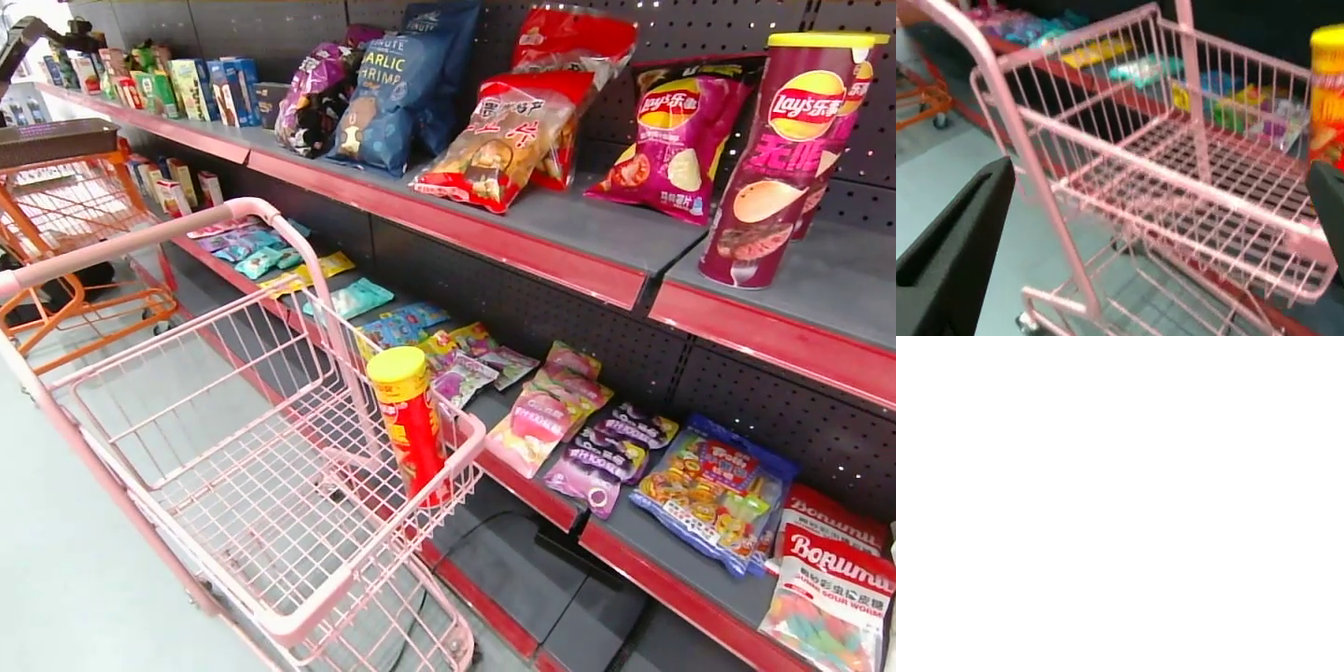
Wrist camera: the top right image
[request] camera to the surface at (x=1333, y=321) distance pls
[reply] around 0.882 m
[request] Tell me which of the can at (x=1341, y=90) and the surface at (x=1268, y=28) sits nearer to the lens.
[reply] the can at (x=1341, y=90)
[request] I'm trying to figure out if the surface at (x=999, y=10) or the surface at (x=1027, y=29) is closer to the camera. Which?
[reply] the surface at (x=1027, y=29)
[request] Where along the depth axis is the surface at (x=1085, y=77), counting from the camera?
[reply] around 1.055 m
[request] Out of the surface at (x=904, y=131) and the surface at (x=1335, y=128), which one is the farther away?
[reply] the surface at (x=904, y=131)
